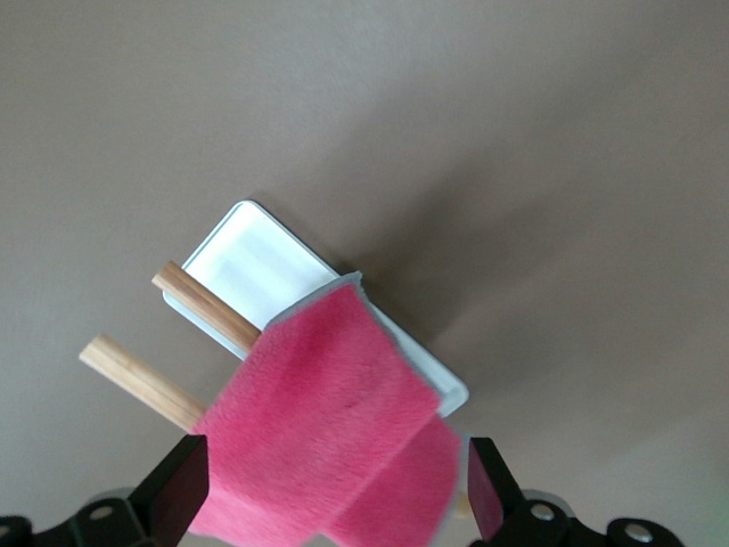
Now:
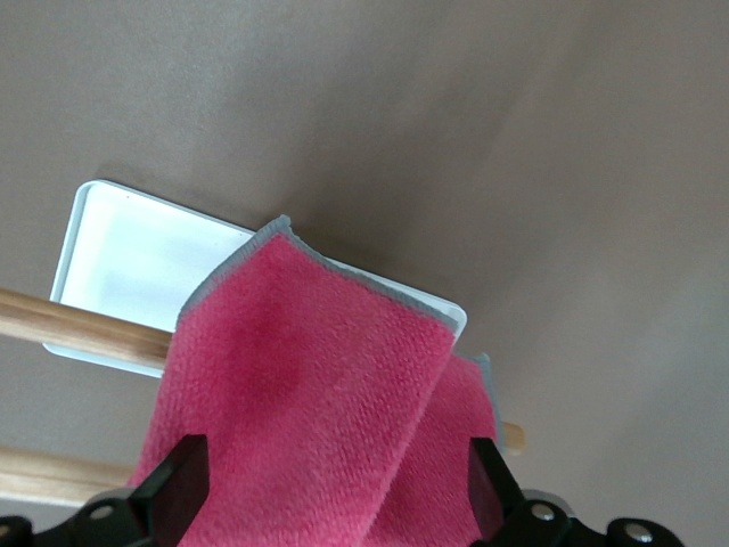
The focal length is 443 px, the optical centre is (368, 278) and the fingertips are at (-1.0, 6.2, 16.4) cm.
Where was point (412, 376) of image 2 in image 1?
[404, 422]
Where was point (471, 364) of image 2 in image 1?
[456, 435]
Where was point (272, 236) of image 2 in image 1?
[345, 284]
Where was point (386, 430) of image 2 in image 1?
[375, 452]
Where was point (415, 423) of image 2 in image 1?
[394, 454]
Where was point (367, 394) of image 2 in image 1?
[369, 424]
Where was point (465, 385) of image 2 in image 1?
[444, 451]
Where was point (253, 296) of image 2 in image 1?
[317, 325]
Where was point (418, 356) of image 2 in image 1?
[412, 410]
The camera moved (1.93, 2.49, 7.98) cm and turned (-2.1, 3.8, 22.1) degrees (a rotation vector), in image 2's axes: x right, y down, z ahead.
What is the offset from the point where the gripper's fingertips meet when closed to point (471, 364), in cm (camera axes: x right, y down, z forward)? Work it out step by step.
Same point in image 1: (456, 435)
Lens distortion: small, but there's too little parallax to triangulate reliably
Estimated depth ≈ 21.7 cm
Right of the camera = (x - centre x) * depth / focal length = (471 - 368) * 21.7 / 443 = 5.0 cm
Down from the camera = (y - centre y) * depth / focal length = (364 - 278) * 21.7 / 443 = 4.2 cm
Offset = (right, down, depth) - fingertips = (5.0, 4.2, 21.7) - (-1.0, 6.2, 16.4) = (6.0, -2.0, 5.3) cm
Is that point where the fingertips would close? no
